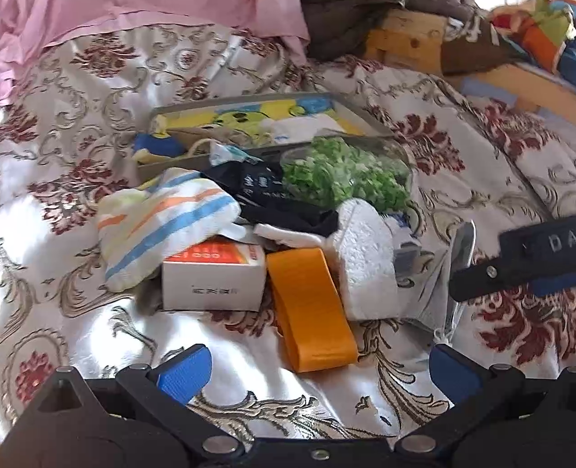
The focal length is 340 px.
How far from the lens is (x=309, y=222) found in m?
0.274

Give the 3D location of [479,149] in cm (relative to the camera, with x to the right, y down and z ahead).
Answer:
(27.6, -13.1, 43.0)

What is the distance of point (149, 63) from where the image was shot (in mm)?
632

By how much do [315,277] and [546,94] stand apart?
56.3cm

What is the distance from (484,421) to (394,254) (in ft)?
0.777

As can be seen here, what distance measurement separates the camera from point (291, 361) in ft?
0.701

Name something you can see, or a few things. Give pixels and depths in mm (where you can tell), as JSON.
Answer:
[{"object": "floral bedspread", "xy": [68, 280], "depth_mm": 250}, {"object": "orange band", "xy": [311, 310]}, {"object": "striped sock", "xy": [163, 224], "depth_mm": 234}, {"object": "wooden bed rail", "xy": [556, 94], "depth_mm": 420}]

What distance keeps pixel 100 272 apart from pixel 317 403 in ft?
0.679

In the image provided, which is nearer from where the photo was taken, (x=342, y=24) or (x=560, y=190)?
(x=560, y=190)

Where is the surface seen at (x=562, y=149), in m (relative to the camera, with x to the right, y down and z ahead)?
(0.368, -0.128, 0.339)

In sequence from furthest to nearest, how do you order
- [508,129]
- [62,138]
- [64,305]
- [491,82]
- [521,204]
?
[491,82]
[62,138]
[508,129]
[521,204]
[64,305]

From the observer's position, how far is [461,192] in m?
0.406

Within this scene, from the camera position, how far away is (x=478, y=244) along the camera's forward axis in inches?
13.07

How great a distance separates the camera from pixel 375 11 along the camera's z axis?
753 mm

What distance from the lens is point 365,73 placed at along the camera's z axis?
64.2 centimetres

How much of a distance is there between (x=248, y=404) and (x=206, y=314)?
0.086 m

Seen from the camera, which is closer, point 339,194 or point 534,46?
point 339,194

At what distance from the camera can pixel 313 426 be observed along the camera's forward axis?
17.0cm
